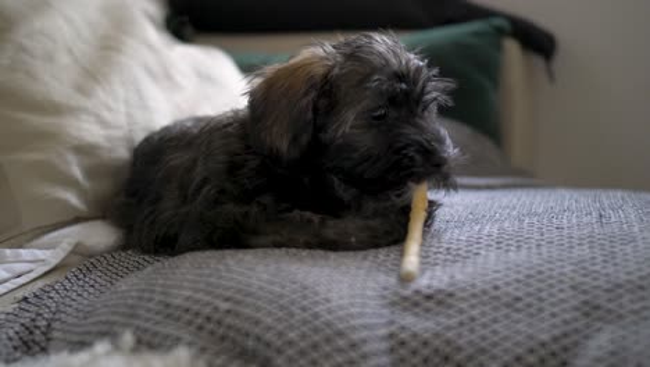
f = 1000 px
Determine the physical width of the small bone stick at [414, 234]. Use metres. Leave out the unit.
0.012

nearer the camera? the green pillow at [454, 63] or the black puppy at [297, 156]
black puppy

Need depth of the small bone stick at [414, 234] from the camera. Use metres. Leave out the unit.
0.877

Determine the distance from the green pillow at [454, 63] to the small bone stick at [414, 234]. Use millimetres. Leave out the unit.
555

